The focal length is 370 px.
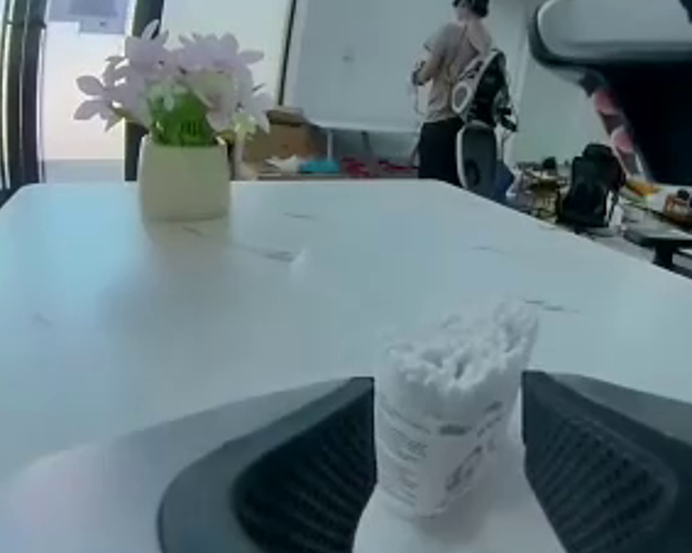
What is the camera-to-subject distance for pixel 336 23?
2246 mm

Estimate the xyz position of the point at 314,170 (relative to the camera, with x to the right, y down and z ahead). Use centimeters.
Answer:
(-18.4, -56.3, 196.5)

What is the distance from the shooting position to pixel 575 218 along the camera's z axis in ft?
9.93

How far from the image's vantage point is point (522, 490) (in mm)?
148

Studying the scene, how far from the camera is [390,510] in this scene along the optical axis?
0.14 meters

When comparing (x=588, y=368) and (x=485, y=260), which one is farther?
(x=485, y=260)

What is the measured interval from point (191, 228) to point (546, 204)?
3.56 m

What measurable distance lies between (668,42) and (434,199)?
1.689ft

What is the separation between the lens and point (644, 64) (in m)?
0.09

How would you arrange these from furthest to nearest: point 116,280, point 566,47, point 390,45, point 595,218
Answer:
point 595,218 > point 390,45 > point 116,280 > point 566,47

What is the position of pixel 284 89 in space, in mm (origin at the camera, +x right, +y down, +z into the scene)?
(-490, -1308, 2482)

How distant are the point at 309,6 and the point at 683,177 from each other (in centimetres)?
273.1

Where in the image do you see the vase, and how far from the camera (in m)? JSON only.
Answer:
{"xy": [182, 160], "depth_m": 0.373}

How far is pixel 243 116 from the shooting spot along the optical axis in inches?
13.13

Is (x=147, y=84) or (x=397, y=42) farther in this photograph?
(x=397, y=42)

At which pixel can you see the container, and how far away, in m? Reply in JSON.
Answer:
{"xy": [453, 409], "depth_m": 0.096}

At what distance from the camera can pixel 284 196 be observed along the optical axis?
1.698 feet

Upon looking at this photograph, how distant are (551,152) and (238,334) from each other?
456.1 centimetres

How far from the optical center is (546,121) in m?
3.52
